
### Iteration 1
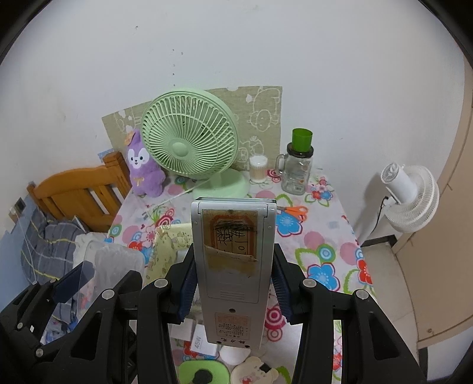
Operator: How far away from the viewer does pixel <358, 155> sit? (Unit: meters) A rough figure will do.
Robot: 0.57 m
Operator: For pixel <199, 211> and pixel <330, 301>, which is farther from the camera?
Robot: Pixel <199, 211>
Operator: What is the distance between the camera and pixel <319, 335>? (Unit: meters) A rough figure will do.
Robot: 0.05 m

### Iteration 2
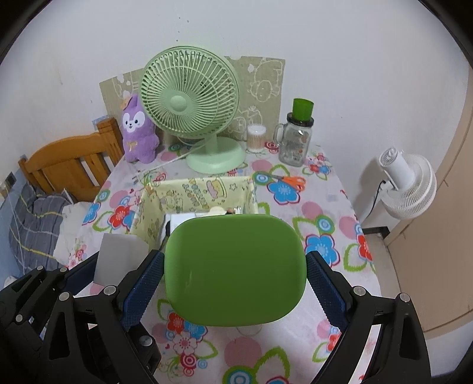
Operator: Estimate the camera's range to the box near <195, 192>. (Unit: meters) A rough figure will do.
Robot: 0.33 m
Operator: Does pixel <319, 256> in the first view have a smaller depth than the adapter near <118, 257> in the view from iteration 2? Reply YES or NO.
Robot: NO
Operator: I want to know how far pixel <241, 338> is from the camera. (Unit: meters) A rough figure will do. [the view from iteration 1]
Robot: 0.10 m
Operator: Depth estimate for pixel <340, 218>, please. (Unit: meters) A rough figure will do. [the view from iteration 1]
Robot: 0.44 m
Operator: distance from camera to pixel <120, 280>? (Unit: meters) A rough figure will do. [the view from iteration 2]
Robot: 0.10 m
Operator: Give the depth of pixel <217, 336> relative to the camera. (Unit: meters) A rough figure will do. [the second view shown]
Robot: 0.23 m
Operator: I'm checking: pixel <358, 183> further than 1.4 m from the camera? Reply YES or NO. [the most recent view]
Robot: NO
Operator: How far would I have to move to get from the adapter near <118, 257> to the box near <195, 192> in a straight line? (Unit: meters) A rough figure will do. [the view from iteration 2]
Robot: 0.22 m
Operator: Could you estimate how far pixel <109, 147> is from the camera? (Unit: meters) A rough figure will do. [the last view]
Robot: 0.54 m
